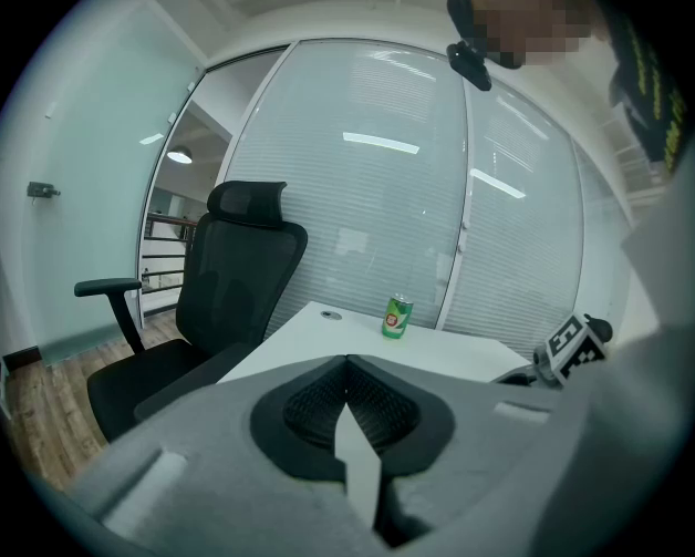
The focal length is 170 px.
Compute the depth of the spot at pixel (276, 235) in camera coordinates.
52.4 cm
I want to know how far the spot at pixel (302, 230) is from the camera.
52.1 cm
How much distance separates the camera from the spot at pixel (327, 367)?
8.9 cm
